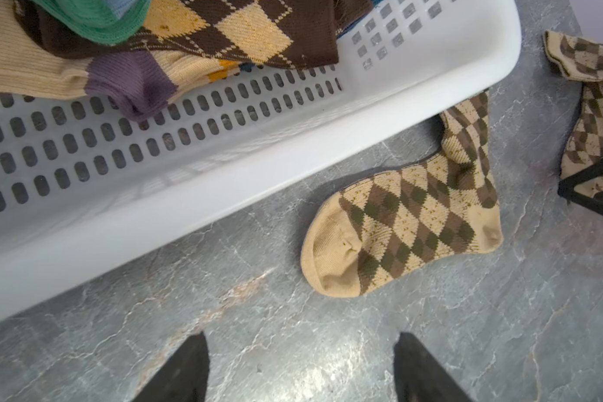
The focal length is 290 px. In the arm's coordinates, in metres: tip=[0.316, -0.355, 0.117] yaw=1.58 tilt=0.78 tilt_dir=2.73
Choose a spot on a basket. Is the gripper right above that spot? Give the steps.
Basket: pixel (28, 192)
Going straight down, the gripper lands at: (237, 306)
Offset right in the picture ~ -0.113 m
Offset up in the picture ~ 0.061 m
Picture right, in the arm's axes = (cos(yaw), sin(yaw)) = (cos(1.58), sin(1.58)) = (-0.009, 1.000)
Picture up, in the arm's axes = (-sin(yaw), cos(yaw)) = (-1.000, -0.009)
Move = offset right * picture right + offset up * picture up = -0.113 * (-0.009, 1.000) + 0.061 * (-1.000, -0.009) = (-0.060, -0.114) m
Target = tip + move = (0.316, -0.355) + (-0.060, -0.114) = (0.256, -0.469) m
Length of the move = sqrt((-0.060)**2 + (-0.114)**2) = 0.129 m
Lined up (within 0.02 m)? 0.129 >= 0.02, so no
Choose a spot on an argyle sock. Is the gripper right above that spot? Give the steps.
Argyle sock: pixel (420, 214)
Going straight down, the gripper lands at: (237, 306)
Offset right in the picture ~ 0.141 m
Offset up in the picture ~ 0.059 m
Picture right, in the arm's axes = (cos(yaw), sin(yaw)) = (cos(1.58), sin(1.58)) = (-0.009, 1.000)
Picture up, in the arm's axes = (-sin(yaw), cos(yaw)) = (-1.000, -0.009)
Move = offset right * picture right + offset up * picture up = 0.141 * (-0.009, 1.000) + 0.059 * (-1.000, -0.009) = (-0.060, 0.140) m
Target = tip + move = (0.316, -0.355) + (-0.060, 0.140) = (0.256, -0.215) m
Length of the move = sqrt((-0.060)**2 + 0.140**2) = 0.152 m
Lined up (within 0.02 m)? 0.152 >= 0.02, so no
